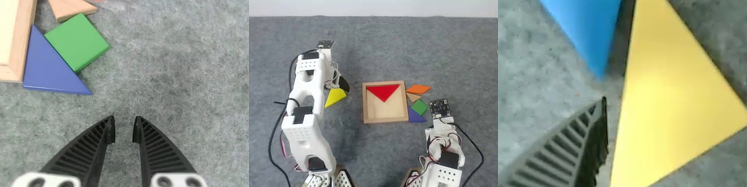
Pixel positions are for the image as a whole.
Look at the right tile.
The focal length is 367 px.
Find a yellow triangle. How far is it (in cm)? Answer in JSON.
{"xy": [670, 102], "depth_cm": 13.0}
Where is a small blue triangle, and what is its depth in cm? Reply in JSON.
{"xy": [576, 3], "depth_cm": 11.7}
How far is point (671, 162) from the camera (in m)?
0.139
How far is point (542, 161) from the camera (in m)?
0.094
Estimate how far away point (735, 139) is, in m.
0.143
